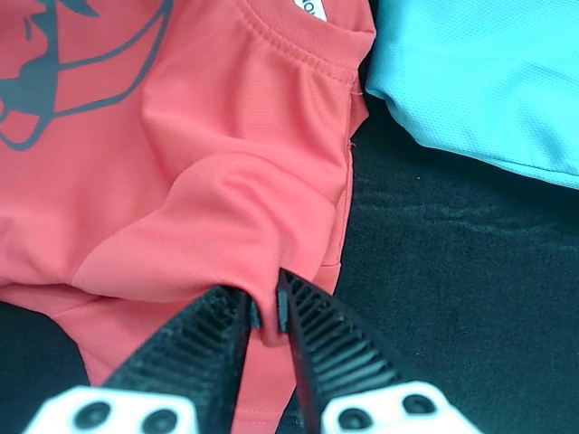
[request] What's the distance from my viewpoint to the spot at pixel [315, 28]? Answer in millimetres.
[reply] 157 millimetres, roughly.
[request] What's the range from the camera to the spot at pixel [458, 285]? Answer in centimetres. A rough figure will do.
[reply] Estimated at 22 centimetres.
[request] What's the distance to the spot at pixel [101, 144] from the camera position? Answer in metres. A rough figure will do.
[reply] That's 0.18 metres.
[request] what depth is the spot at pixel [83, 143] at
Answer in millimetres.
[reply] That's 184 millimetres.
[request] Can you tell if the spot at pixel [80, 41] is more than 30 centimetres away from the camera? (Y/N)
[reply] N
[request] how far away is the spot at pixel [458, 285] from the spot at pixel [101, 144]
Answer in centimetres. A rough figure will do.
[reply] Somewhere around 19 centimetres.
